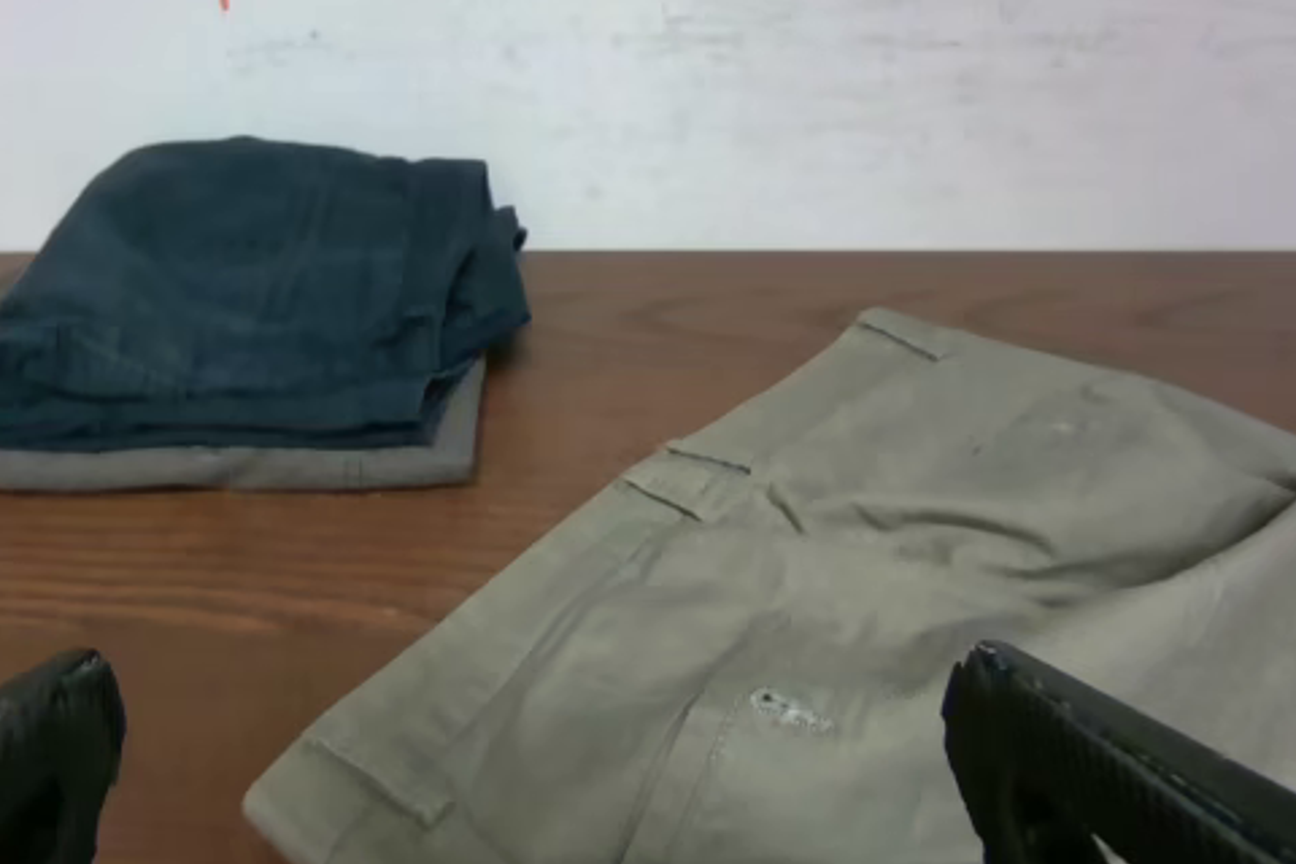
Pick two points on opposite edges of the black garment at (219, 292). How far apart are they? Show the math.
Actual size ~ 24.6 cm
Opposite edges: (10, 295), (523, 290)
Apparent size = sqrt((523 - 10)**2 + (295 - 290)**2) = 513 px
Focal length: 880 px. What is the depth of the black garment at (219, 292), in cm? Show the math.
Depth = focal length * actual size / apparent size = 880 * 24.6 / 513 = 42.2 cm
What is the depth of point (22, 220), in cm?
60.6
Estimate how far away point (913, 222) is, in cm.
60.4
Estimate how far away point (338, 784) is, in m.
0.25
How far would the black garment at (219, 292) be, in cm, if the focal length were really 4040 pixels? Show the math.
Depth = focal length * actual size / apparent size = 4040 * 24.6 / 513 = 193.7 cm
